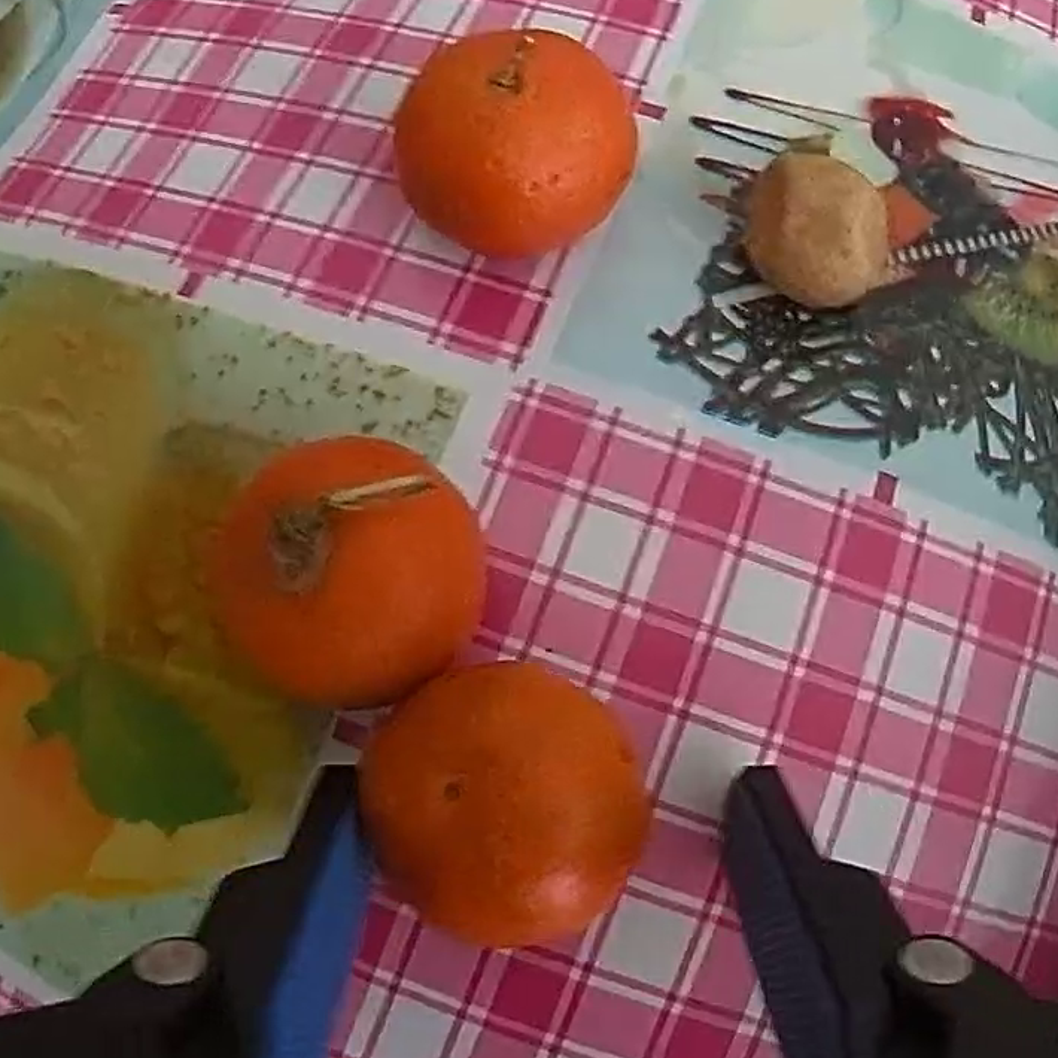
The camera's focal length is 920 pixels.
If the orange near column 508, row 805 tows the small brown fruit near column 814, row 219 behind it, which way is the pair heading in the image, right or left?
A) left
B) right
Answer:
A
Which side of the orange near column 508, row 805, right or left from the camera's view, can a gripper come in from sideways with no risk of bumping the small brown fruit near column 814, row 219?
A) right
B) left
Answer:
B
